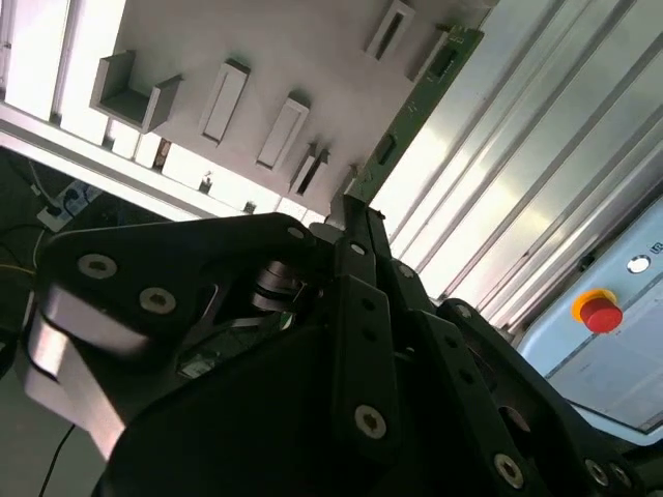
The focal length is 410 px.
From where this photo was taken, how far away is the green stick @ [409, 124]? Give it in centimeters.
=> About 17.6 cm.
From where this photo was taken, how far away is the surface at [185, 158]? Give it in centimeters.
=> About 32.3 cm.
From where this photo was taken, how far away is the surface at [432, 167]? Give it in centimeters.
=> About 32.6 cm.
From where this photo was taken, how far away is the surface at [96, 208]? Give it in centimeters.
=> About 123.8 cm.
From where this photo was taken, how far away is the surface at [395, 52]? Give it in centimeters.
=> About 27.8 cm.
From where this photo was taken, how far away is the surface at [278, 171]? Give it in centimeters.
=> About 31.9 cm.
